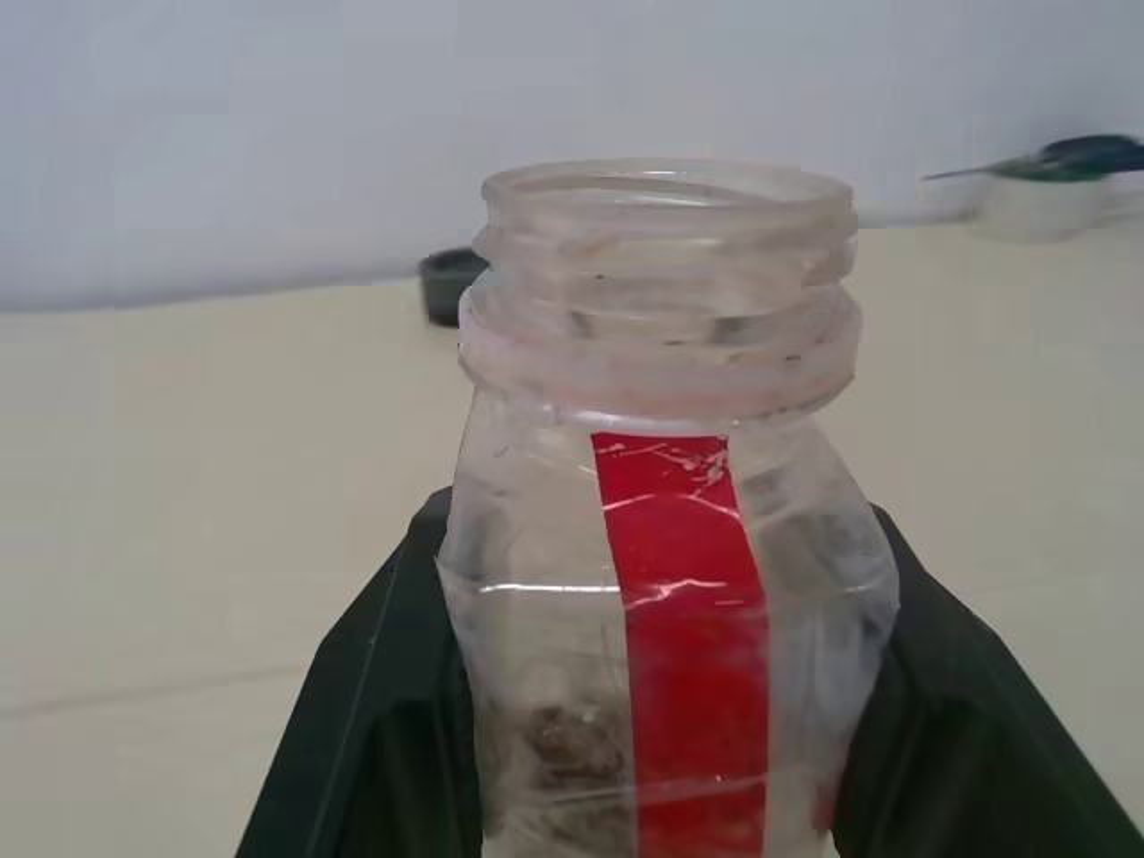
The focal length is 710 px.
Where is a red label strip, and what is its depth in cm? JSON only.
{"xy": [680, 626], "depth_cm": 5.9}
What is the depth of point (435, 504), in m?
0.08
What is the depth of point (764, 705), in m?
0.06
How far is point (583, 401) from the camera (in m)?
0.07
